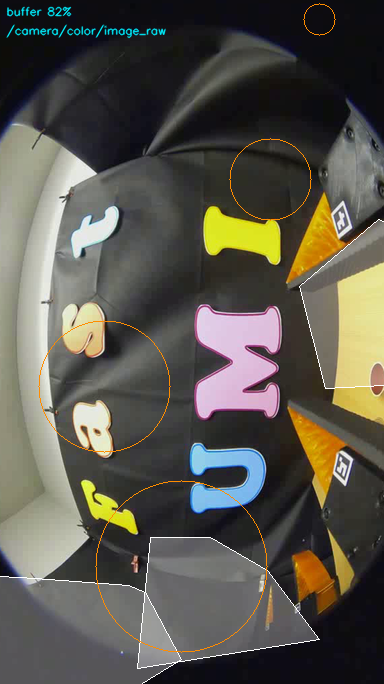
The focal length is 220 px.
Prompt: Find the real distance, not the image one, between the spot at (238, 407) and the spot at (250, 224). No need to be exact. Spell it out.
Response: Five hundred eighty-nine millimetres.

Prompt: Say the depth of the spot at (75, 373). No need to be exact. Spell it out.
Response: Seven hundred twenty-five millimetres.

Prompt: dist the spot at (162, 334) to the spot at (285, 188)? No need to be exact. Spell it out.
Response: Seven hundred sixty-one millimetres.

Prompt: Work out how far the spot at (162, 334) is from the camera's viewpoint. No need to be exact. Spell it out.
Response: Six hundred sixty-nine millimetres.

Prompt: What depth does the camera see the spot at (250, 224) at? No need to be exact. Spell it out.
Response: Six hundred fourteen millimetres.

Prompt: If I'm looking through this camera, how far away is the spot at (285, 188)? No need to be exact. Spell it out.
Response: Five hundred ninety-three millimetres.

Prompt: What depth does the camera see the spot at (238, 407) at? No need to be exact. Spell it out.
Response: Six hundred seventeen millimetres.

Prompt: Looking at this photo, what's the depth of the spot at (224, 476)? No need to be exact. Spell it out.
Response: Six hundred fifteen millimetres.

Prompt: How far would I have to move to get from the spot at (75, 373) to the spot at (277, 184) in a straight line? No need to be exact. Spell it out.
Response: One thousand one hundred fifty-two millimetres.

